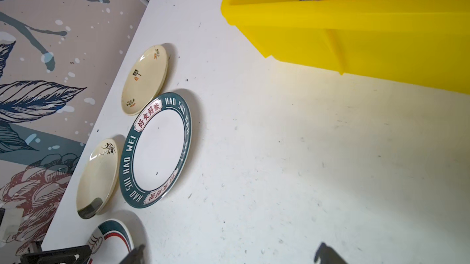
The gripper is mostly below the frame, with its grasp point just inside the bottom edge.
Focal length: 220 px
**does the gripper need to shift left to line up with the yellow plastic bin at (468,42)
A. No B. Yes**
A

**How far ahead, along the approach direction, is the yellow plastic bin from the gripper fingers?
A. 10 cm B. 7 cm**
B

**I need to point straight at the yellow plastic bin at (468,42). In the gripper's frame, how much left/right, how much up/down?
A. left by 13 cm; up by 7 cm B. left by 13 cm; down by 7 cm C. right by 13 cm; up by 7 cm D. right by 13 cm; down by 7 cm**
C

